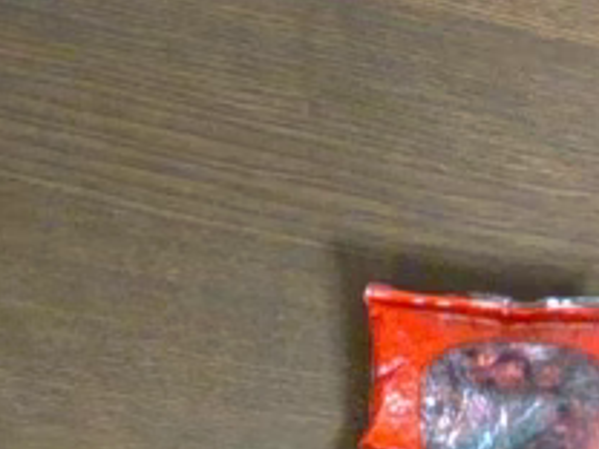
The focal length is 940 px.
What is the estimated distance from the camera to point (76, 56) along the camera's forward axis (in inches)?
15.24

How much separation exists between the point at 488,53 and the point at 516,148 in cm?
4.2

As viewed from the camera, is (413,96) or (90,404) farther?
(413,96)

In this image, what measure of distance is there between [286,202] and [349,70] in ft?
0.202

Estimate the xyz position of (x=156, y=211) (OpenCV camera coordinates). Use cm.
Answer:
(-5.9, -0.5, 38.6)

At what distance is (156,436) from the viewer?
0.379 metres

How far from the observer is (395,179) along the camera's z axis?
0.401 metres

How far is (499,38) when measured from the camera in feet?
1.349

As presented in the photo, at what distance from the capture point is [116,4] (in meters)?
0.391

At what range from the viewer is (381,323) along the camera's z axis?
14.88 inches

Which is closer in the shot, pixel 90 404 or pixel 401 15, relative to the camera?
pixel 90 404

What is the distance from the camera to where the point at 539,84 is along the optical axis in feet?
1.352

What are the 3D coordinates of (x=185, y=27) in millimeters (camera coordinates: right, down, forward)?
(-47, -80, 394)

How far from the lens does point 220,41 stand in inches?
15.56

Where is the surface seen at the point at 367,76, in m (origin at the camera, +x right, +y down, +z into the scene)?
(0.028, -0.061, 0.402)

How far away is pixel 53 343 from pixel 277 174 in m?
0.116

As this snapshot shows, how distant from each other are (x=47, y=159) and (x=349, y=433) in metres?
0.168

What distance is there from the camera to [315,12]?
40.1cm

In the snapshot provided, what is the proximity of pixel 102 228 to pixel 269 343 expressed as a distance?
83 mm
